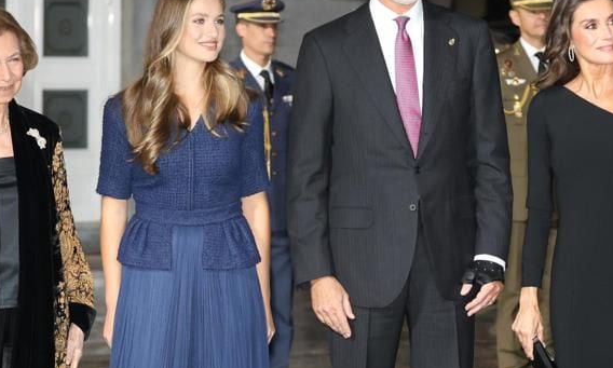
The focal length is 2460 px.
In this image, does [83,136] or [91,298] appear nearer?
[91,298]

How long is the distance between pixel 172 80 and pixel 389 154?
689 millimetres

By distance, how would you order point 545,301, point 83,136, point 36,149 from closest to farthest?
point 36,149 → point 545,301 → point 83,136

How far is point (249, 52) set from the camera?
40.3ft

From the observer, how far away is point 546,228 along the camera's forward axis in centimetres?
754

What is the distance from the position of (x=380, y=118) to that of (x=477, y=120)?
310mm

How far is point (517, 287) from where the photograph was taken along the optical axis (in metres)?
12.5

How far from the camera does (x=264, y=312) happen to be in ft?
24.9

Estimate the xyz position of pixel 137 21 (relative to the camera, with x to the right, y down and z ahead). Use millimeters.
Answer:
(-1354, -1308, 19901)

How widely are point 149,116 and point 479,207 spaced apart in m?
1.04

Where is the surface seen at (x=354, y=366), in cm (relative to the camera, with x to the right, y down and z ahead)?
(15, 56, 750)

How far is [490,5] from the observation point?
241 feet

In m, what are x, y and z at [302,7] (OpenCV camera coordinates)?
(-0.03, -1.43, 19.95)

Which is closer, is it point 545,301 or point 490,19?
point 545,301

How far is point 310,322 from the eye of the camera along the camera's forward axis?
16.4 m

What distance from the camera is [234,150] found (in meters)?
7.46

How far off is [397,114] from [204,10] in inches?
25.9

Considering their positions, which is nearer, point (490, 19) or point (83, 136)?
point (83, 136)

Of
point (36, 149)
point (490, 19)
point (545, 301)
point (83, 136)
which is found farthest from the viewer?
point (490, 19)

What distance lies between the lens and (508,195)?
297 inches

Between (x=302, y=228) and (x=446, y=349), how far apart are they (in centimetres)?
57

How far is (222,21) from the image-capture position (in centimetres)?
751

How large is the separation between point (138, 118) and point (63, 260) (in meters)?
0.50
